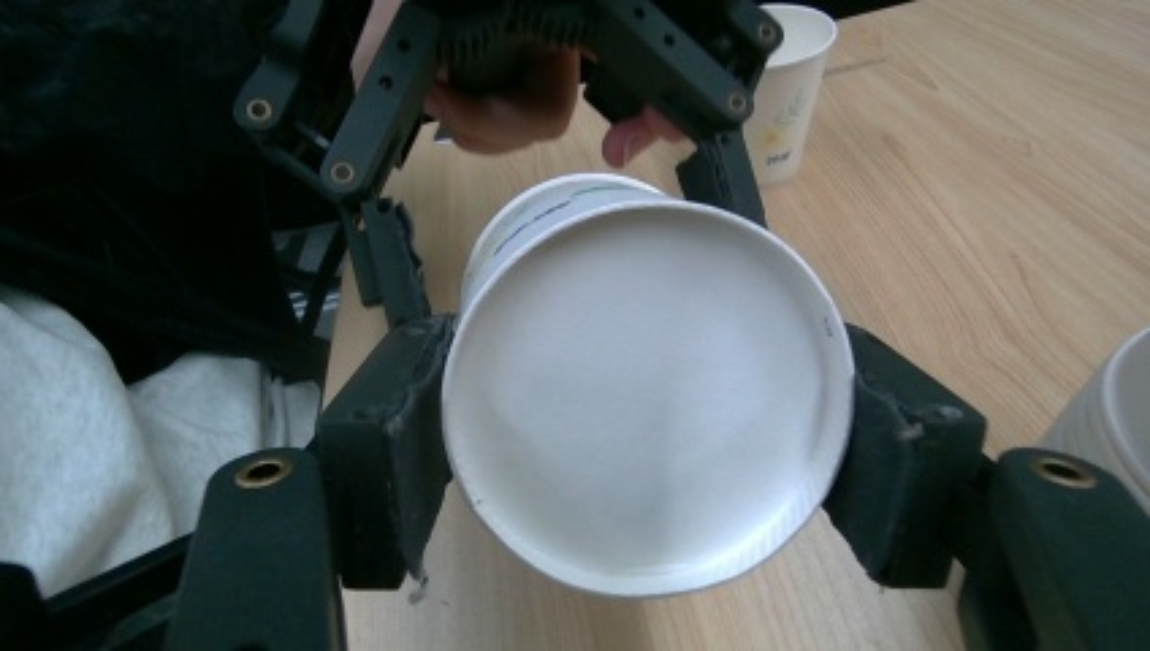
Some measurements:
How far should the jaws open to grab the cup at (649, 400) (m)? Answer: 0.056 meters
